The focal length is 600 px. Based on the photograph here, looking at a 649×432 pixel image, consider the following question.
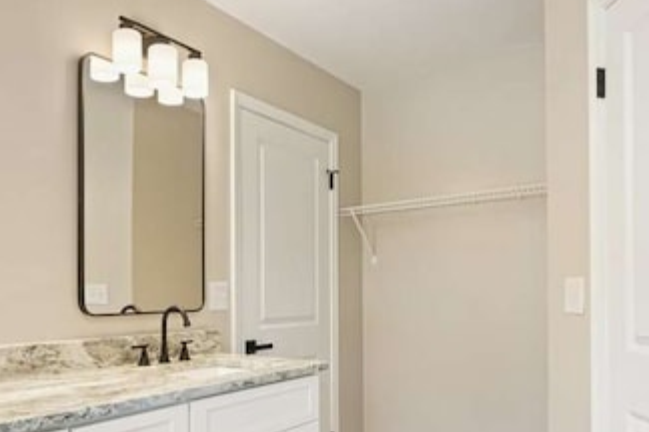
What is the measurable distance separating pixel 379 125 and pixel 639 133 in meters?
2.16

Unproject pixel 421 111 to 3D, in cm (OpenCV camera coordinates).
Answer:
(54, -59, 376)

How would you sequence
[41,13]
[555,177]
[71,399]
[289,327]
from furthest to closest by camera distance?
[289,327], [555,177], [41,13], [71,399]

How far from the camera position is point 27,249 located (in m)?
1.83

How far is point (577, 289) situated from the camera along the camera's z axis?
2.15m

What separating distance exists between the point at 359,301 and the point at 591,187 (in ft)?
6.32

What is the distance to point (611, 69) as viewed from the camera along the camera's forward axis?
204cm

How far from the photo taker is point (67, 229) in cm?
197

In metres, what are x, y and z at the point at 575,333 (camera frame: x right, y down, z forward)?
(0.85, 0.42, 2.16)

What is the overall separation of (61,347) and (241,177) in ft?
4.20

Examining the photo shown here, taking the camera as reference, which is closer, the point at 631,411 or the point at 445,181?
the point at 631,411

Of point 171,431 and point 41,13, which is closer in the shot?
point 171,431

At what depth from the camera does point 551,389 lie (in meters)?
2.31

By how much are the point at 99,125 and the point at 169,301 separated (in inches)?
29.1

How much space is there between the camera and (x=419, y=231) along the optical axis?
12.0 feet

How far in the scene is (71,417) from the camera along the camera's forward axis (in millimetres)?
1280

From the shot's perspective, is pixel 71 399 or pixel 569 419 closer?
pixel 71 399

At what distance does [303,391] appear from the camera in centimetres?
218

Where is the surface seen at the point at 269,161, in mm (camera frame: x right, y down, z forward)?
(-296, -267, 3098)

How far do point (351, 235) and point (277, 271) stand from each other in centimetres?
80

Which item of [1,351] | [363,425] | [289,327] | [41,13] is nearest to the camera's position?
[1,351]

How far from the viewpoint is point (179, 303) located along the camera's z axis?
2.42 m

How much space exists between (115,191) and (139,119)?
0.32m
